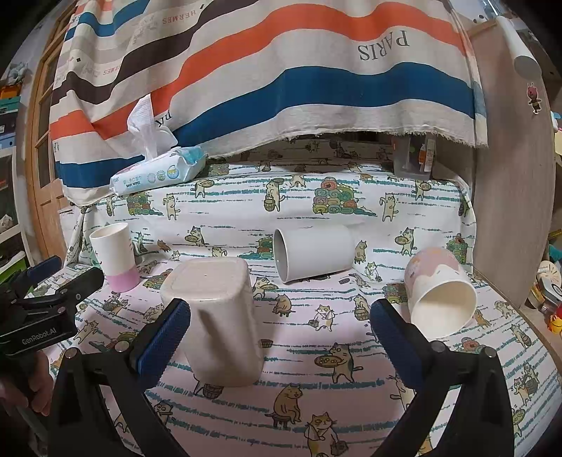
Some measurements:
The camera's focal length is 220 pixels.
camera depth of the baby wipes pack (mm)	347
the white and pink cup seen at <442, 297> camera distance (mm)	205
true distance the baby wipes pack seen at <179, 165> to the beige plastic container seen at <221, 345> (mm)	325
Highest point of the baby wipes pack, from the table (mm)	209
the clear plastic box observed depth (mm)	298
